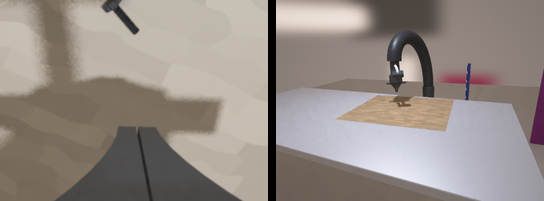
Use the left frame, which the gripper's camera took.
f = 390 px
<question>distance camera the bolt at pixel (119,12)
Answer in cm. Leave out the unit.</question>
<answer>17.4</answer>
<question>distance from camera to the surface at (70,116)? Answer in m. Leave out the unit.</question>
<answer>0.211</answer>
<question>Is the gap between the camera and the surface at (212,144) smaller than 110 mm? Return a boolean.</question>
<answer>False</answer>
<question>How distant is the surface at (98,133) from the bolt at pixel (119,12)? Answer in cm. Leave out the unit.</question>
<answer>7.5</answer>
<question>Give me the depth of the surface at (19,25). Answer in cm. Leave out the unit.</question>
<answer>18.1</answer>
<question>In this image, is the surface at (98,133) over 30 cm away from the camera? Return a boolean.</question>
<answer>False</answer>
